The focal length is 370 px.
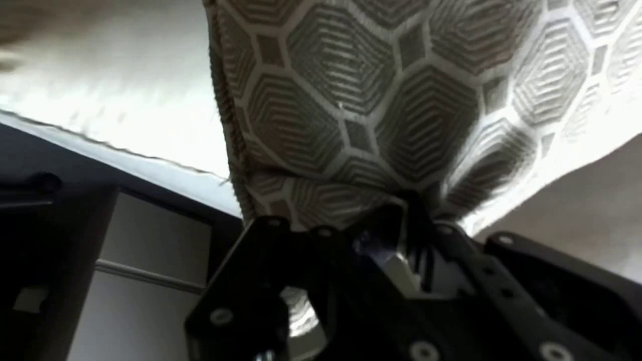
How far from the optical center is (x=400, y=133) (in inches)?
5.92

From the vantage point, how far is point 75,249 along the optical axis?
4.033 feet

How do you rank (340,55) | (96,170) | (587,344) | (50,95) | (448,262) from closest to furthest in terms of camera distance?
(587,344) → (448,262) → (340,55) → (50,95) → (96,170)

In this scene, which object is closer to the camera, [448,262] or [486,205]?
[448,262]

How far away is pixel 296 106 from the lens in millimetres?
153

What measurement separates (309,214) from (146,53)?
38.3 cm

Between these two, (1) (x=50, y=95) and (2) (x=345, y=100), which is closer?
(2) (x=345, y=100)

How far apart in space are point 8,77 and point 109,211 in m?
0.848

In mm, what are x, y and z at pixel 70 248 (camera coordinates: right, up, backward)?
(-874, -231, -1273)

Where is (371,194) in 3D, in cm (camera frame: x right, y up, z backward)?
(2.0, -0.5, -15.6)

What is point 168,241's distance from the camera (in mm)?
1308

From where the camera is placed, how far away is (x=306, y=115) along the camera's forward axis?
15.3 cm

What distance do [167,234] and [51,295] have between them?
14.93 inches

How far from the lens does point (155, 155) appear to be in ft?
1.775

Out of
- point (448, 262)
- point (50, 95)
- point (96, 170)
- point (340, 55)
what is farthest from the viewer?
point (96, 170)

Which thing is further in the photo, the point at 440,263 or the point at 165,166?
the point at 165,166

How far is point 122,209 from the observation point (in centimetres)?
121.7

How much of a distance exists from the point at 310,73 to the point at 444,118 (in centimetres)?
5.6

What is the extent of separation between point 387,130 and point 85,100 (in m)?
0.454

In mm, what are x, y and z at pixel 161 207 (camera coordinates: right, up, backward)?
(-604, -94, -1370)

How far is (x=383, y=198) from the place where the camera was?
156 millimetres

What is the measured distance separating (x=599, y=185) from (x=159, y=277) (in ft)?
3.924

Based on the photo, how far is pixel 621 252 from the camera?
0.398 meters
